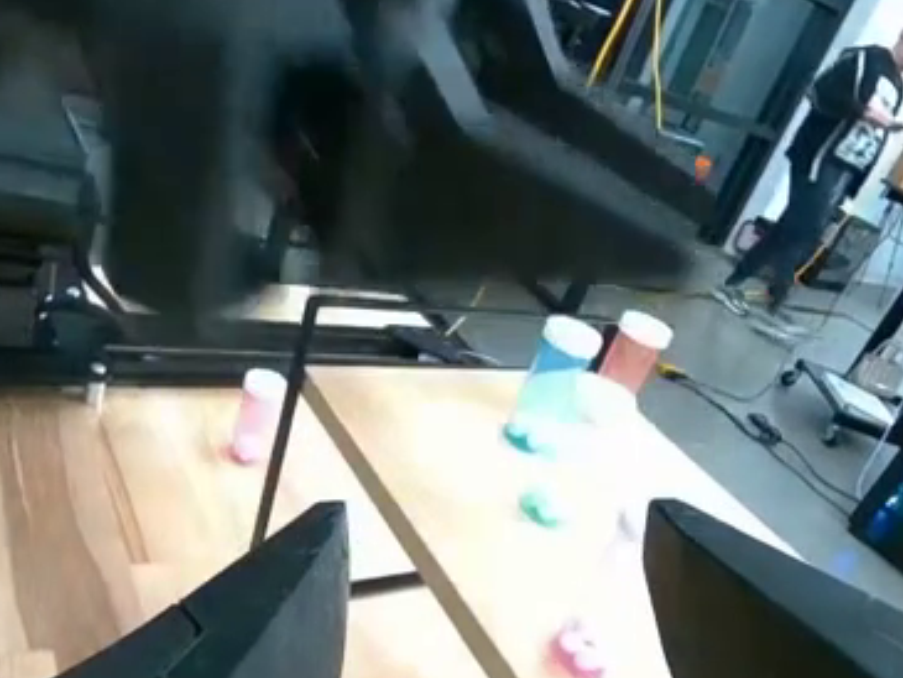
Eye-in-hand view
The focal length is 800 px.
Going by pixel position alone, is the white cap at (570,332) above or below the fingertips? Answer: above
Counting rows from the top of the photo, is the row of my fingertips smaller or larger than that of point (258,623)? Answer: smaller
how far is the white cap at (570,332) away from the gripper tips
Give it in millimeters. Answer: 272 mm
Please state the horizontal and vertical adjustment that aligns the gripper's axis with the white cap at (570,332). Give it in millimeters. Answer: right: 52 mm; down: 49 mm
